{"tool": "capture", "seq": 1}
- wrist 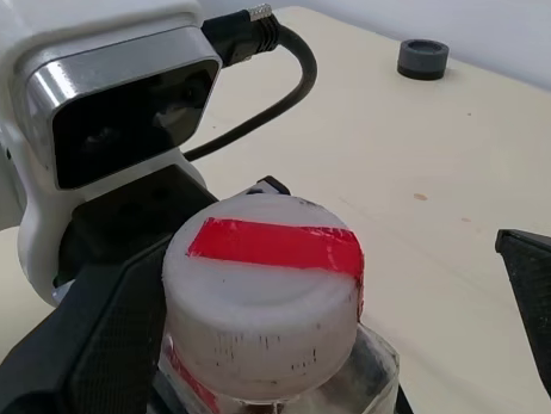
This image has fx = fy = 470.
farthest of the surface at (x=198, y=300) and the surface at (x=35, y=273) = the surface at (x=35, y=273)
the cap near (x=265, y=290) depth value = 9 cm
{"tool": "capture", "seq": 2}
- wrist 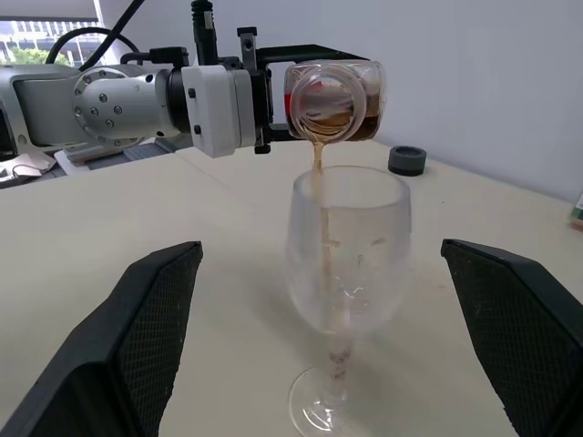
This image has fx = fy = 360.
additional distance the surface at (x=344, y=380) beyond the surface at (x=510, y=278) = 20 cm
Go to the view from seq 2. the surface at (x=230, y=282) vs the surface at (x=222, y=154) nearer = the surface at (x=222, y=154)
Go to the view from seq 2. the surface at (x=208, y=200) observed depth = 55 cm
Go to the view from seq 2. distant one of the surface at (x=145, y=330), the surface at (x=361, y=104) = the surface at (x=361, y=104)
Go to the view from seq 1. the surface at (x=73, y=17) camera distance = 10 cm
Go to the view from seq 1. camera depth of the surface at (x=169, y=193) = 16 cm
